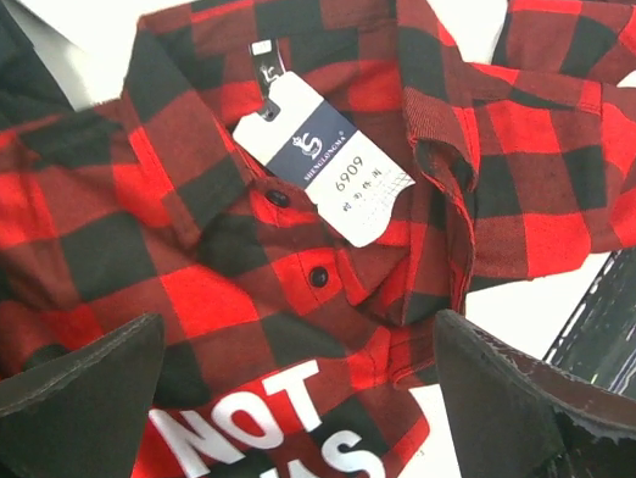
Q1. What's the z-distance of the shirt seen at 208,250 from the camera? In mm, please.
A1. 253 millimeters

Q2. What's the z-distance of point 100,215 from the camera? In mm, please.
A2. 227 millimeters

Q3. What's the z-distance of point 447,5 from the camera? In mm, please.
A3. 309 millimeters

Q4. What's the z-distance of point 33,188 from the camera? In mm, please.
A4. 225 millimeters

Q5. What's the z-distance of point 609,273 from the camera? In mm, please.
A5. 347 millimeters

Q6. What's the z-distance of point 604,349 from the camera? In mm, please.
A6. 352 millimeters

